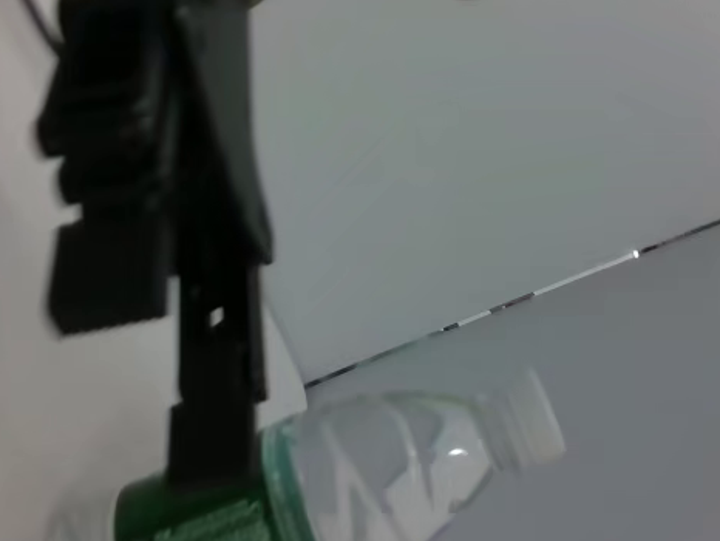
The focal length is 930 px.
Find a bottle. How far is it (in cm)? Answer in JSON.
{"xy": [370, 473], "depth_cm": 30.8}
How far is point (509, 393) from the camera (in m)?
0.32
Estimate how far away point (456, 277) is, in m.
0.83
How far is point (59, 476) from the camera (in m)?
0.35
